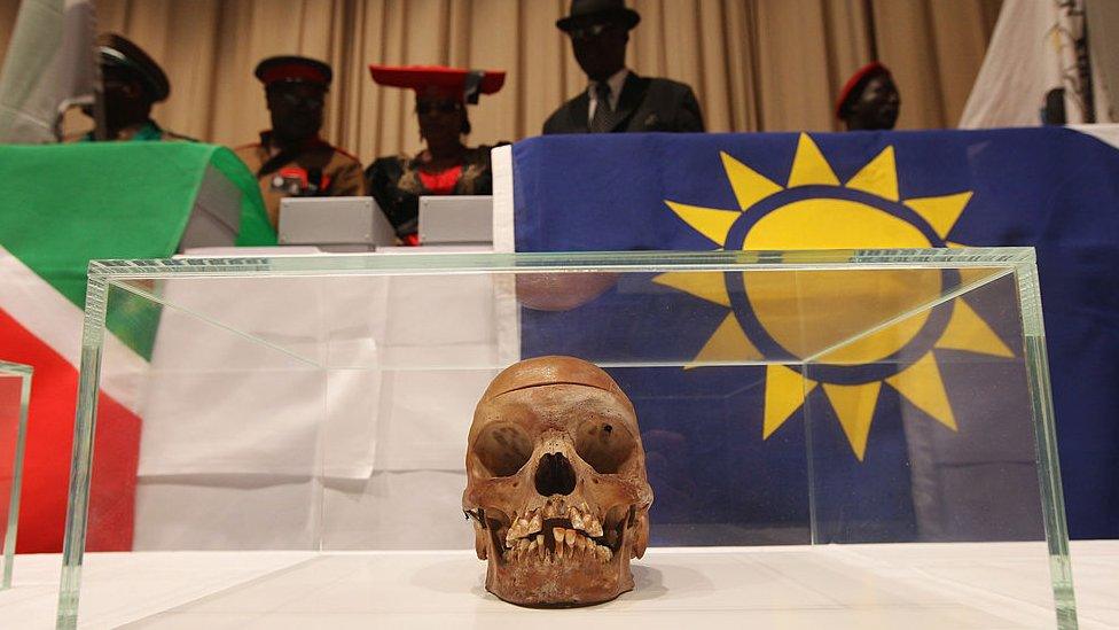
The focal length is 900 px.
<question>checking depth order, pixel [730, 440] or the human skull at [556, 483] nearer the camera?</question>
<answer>The human skull at [556, 483].</answer>
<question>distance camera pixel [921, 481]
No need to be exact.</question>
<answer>0.80 meters.</answer>
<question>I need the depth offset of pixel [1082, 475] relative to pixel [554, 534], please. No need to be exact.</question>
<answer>0.32 meters.</answer>
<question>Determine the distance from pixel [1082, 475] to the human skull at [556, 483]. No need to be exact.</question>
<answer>0.63 meters.</answer>
